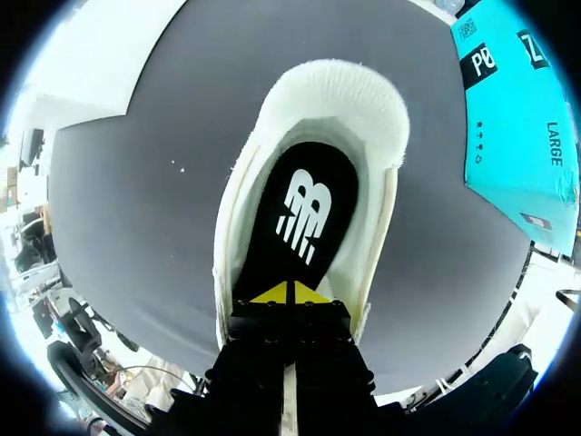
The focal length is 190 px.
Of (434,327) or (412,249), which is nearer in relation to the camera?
(412,249)

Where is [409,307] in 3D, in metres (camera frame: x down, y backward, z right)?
(0.111, -0.179, 0.141)

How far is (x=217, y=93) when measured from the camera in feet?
0.473

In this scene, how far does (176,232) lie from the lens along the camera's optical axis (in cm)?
16.9

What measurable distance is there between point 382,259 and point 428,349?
9.06 inches

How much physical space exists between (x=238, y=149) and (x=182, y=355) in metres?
0.318

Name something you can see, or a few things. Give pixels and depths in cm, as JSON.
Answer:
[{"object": "black insole", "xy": [300, 213], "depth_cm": 12.3}]

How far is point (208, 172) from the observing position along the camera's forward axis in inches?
6.20

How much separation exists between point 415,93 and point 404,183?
0.326 ft

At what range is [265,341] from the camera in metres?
0.064

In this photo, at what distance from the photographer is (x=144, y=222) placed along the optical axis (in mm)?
169

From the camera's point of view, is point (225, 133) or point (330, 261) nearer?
point (330, 261)

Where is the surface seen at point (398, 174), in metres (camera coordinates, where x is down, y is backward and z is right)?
(-0.036, -0.154, 0.097)

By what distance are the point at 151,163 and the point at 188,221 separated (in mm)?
77

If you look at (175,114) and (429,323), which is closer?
(175,114)

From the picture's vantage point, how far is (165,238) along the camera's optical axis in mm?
171

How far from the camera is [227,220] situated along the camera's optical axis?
0.082 m

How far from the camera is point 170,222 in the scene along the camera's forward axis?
0.549 feet
